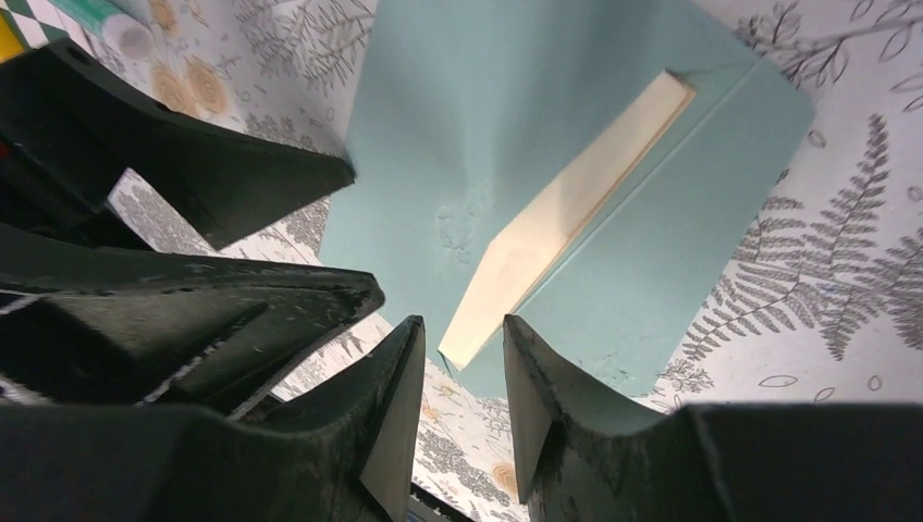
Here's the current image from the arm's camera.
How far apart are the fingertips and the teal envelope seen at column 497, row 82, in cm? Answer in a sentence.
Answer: Distance from the claw tips to the teal envelope is estimated at 8.1cm.
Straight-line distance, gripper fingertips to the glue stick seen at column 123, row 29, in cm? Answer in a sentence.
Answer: The glue stick seen at column 123, row 29 is located 24.1cm from the end effector's fingertips.
